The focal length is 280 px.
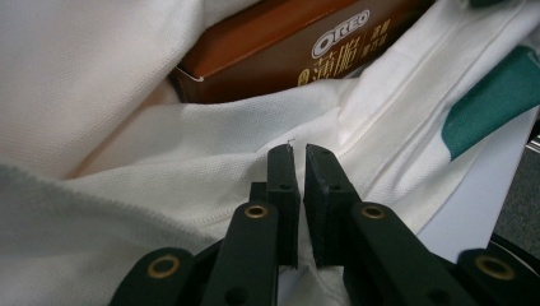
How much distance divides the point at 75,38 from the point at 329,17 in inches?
4.24

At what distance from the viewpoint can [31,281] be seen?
82mm

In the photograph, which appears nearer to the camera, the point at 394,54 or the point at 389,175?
the point at 389,175

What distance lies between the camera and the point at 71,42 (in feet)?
0.34

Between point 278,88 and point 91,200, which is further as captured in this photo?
point 278,88

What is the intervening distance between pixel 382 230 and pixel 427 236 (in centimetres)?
5.2

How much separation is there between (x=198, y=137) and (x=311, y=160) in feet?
0.14

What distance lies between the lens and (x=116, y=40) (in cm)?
10.8

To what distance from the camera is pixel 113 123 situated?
10.5cm

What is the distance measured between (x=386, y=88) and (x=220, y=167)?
9.5 cm

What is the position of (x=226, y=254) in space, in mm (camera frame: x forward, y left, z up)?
(58, 9, -21)

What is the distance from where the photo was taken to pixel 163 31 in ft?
0.36

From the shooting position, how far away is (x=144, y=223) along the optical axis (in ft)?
0.28

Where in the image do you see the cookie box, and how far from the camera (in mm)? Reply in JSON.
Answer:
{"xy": [287, 45], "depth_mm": 126}

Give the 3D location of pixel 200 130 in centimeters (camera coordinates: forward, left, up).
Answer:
(10.0, 2.5, 0.8)

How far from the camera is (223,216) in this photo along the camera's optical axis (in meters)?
0.10

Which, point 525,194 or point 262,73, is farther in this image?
point 525,194

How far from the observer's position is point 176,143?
4.47 inches
